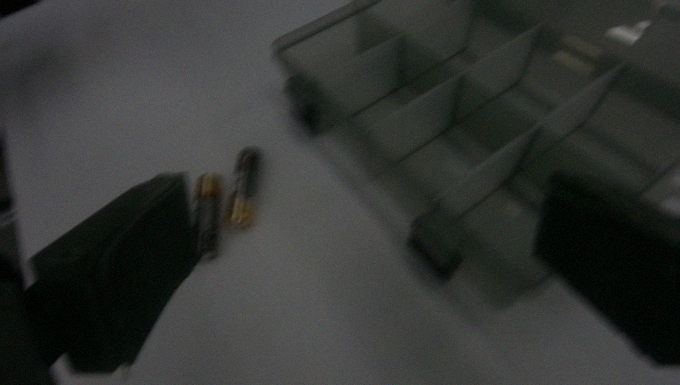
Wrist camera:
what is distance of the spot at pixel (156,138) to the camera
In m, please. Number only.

0.241

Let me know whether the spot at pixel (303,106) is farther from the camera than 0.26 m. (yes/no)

no

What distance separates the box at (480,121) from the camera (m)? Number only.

0.191

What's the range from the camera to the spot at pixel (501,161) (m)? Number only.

0.160

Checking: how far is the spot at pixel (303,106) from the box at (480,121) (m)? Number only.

0.099

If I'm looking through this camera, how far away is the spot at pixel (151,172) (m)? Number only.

0.225

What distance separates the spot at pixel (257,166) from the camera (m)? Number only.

0.208

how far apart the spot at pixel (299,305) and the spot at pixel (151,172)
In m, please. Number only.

0.135

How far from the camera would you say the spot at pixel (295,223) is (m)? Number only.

0.193

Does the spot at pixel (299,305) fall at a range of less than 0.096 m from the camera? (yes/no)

no

